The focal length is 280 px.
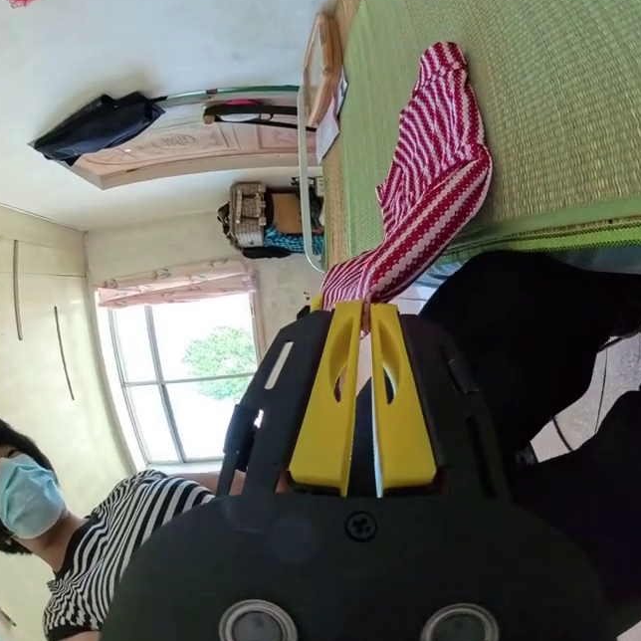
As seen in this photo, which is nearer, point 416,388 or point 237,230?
point 416,388

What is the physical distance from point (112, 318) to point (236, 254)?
1861 millimetres

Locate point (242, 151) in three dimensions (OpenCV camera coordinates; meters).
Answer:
(-0.602, -1.211, 1.799)

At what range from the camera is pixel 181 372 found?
3273mm

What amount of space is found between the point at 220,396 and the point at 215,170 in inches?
102.34

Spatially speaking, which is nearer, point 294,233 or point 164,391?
point 294,233

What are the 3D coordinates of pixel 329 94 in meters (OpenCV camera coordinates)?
(0.006, -0.632, 0.634)

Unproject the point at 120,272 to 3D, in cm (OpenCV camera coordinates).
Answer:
(-230.7, -52.2, 276.9)

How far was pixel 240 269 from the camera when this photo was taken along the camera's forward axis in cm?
280.3

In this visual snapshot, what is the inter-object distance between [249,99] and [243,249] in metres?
1.575

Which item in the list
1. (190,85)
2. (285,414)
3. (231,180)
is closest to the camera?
(285,414)

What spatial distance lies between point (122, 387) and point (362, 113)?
13.511ft

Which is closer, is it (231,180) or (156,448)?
(231,180)

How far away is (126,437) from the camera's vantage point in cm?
327.6

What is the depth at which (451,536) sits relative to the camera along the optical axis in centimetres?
4.0

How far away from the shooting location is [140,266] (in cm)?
278.8

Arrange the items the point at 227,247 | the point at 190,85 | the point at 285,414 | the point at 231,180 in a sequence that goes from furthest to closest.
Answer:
the point at 227,247, the point at 231,180, the point at 190,85, the point at 285,414

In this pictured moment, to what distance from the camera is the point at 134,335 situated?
10.254 ft

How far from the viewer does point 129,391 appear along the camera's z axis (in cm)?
328.6

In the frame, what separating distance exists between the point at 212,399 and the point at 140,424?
1268 mm

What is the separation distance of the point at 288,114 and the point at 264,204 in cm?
112.3

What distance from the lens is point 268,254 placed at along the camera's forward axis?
2657 mm

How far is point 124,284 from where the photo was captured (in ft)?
8.998
